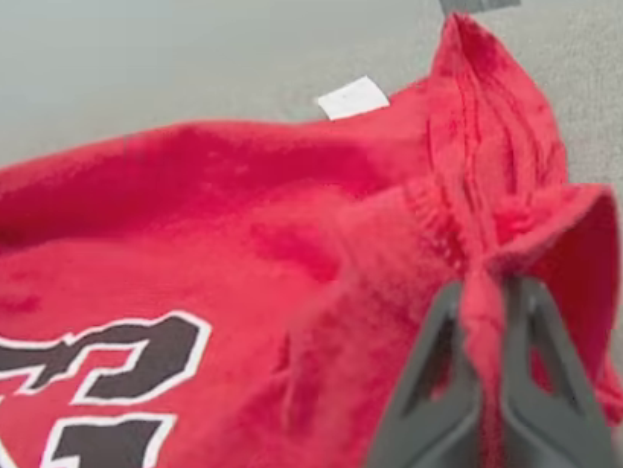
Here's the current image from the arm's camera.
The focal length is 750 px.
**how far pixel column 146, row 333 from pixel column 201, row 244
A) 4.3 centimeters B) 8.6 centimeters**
A) 4.3 centimeters

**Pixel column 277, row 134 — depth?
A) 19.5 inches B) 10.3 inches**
B) 10.3 inches

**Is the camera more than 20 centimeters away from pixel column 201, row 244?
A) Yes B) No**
A) Yes

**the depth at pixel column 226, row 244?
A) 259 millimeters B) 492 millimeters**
A) 259 millimeters

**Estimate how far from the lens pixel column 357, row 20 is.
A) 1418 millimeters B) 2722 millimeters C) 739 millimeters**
C) 739 millimeters

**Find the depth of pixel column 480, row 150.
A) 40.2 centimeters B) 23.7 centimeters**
B) 23.7 centimeters

